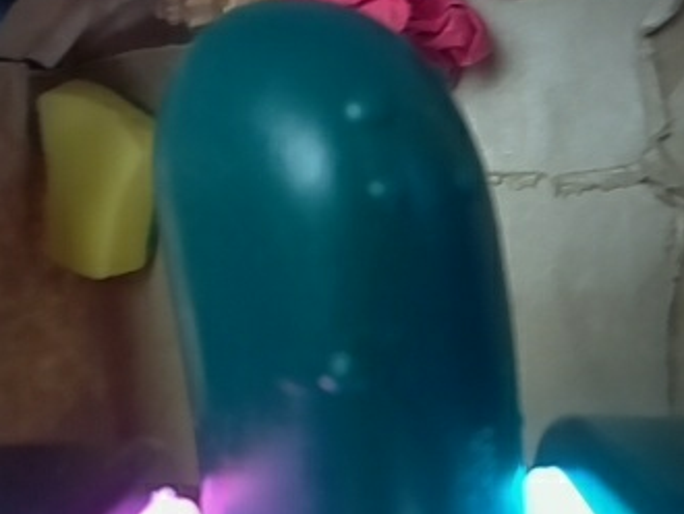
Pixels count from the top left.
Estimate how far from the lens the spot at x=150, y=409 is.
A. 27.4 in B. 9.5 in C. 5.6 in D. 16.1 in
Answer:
B
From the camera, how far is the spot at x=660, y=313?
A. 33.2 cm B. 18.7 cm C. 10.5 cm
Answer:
B
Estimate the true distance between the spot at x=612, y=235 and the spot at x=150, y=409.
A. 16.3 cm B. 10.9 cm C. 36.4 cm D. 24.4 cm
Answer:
A
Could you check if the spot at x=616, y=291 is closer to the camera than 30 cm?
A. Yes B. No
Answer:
A
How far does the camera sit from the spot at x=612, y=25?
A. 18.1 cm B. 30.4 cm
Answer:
A
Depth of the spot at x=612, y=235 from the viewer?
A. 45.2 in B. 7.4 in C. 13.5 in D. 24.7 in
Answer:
B
